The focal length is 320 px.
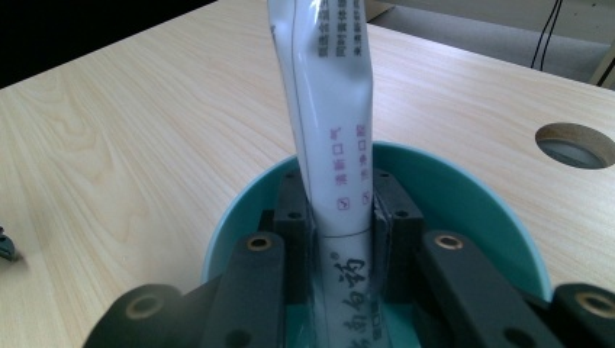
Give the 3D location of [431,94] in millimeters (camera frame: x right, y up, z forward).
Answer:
(115, 72, 290)

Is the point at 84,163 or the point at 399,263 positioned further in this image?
the point at 84,163

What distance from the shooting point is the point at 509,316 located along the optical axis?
1.92 inches

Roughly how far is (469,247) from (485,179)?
17.5 centimetres

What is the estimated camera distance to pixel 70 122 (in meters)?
0.339

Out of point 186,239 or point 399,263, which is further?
point 186,239

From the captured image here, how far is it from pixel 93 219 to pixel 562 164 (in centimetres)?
34.4

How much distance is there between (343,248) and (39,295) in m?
0.224

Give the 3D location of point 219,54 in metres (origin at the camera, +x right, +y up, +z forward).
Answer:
(-0.112, 0.153, 0.404)

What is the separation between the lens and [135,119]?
327mm

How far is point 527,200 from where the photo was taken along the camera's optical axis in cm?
20.3

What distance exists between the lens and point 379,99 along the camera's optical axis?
0.968 feet

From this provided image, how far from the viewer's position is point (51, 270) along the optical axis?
21.3cm

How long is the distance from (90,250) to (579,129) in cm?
37.5

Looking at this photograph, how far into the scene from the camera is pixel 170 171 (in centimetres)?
26.4

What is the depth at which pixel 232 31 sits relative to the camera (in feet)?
1.473

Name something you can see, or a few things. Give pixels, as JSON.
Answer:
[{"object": "white tube", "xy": [334, 123]}]

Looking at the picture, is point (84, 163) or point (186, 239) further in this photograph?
point (84, 163)
